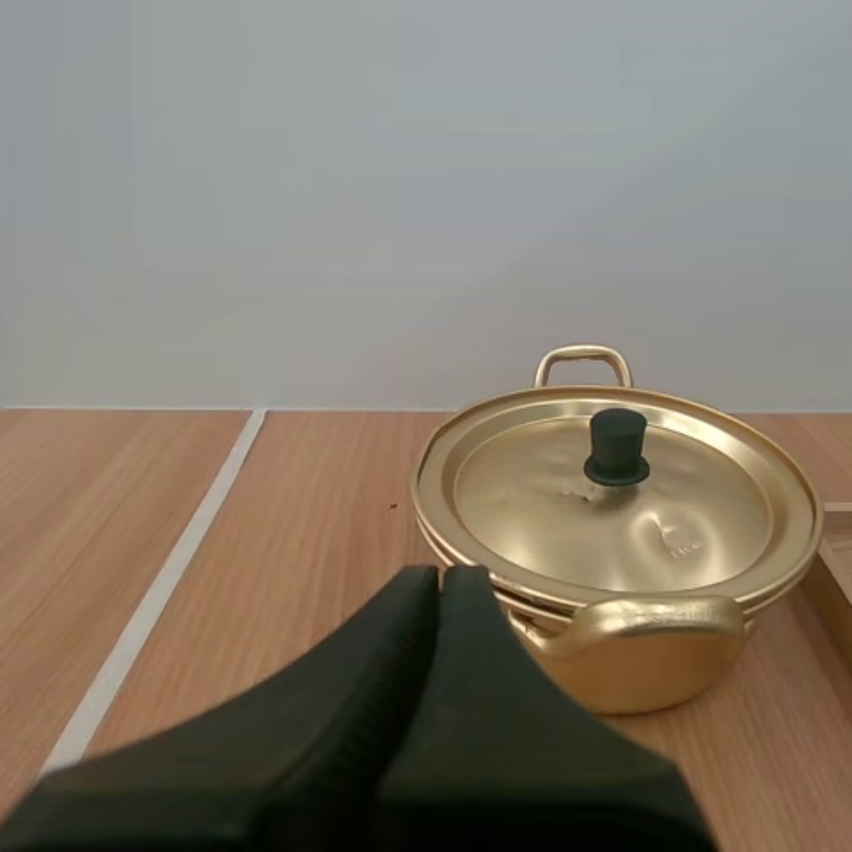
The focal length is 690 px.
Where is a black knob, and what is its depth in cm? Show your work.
Location: (613, 446)
Endpoints: (616, 407), (616, 487)
Size in the image = 487 - 407 = 80 px
Physical size ~ 3.3 cm
Depth = focal length * physical size / size in the image = 690 * 3.3 / 80 = 28.5 cm
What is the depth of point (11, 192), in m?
0.41
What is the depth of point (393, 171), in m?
0.41
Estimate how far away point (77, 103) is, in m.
0.39
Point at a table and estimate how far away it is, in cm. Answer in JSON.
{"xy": [63, 533], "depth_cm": 35.8}
